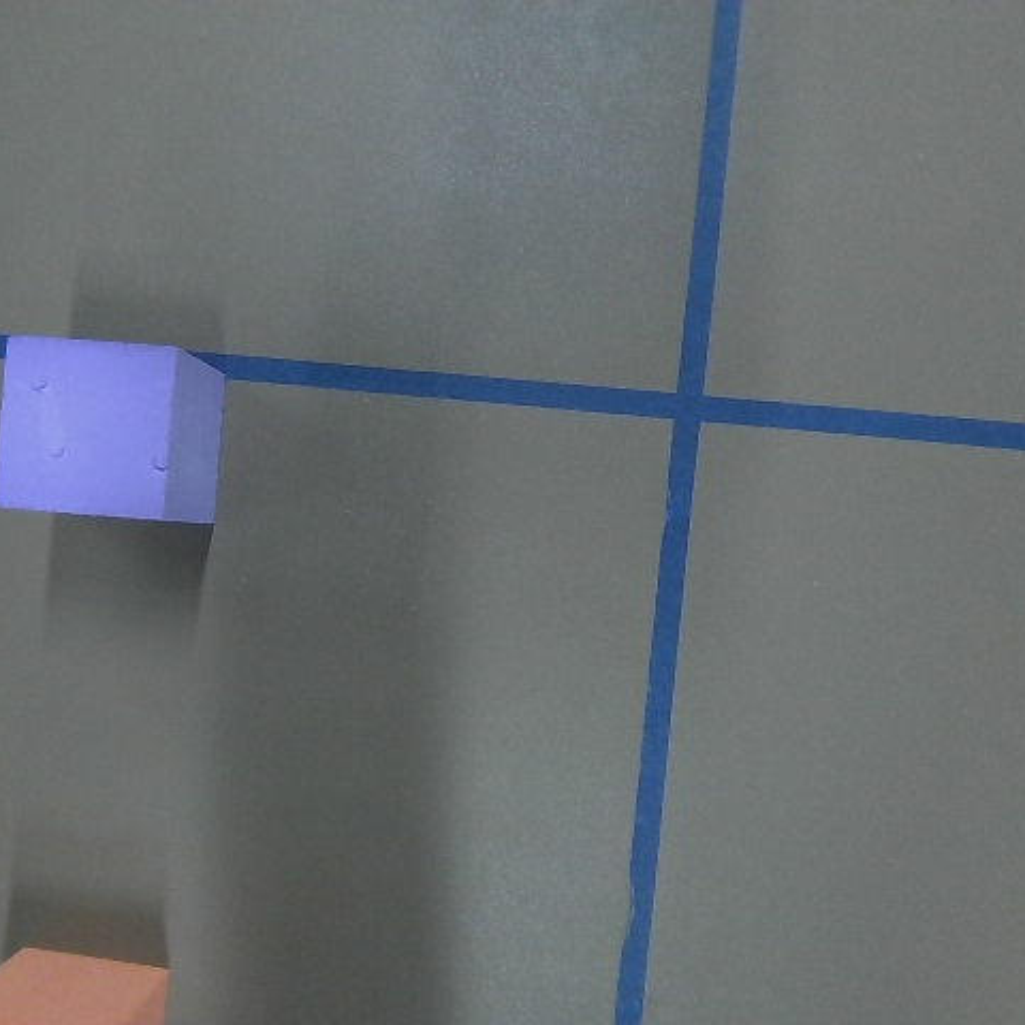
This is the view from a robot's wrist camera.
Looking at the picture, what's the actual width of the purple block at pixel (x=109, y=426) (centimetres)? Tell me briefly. The width across the purple block at pixel (x=109, y=426) works out to 8 centimetres.
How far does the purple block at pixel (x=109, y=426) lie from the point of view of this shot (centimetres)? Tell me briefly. Looking through the camera, the purple block at pixel (x=109, y=426) is about 34 centimetres away.
